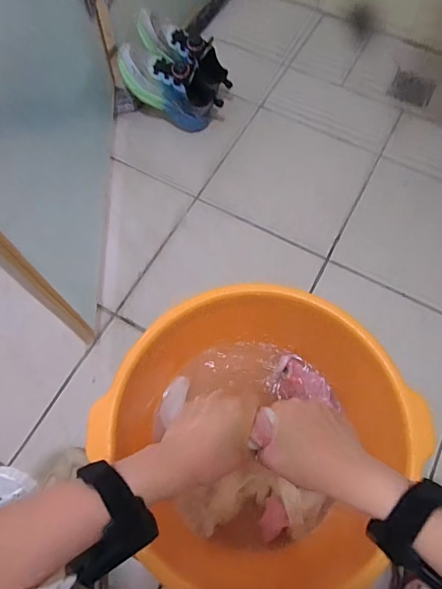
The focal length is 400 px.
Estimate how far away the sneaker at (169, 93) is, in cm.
88.0
